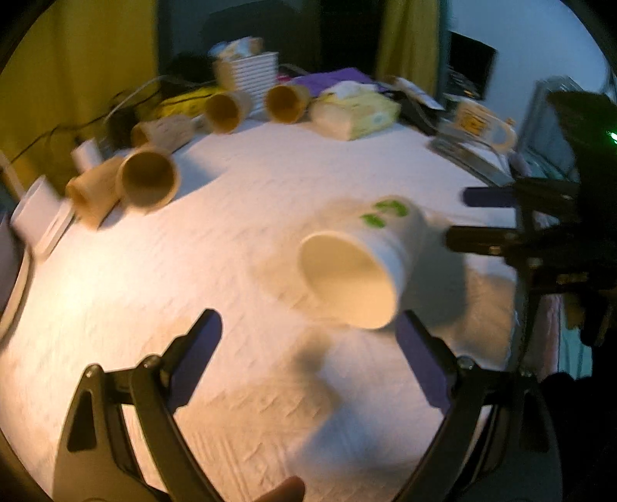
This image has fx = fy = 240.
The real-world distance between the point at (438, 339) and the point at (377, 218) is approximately three inches.
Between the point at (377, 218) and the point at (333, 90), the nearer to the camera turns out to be the point at (377, 218).
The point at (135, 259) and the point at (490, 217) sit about sixteen inches from each other.
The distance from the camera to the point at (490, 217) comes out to nine inches.
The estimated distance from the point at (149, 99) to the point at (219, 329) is seventeen inches.
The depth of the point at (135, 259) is seven inches.
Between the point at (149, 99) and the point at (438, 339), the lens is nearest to the point at (438, 339).
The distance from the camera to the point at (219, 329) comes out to four inches.
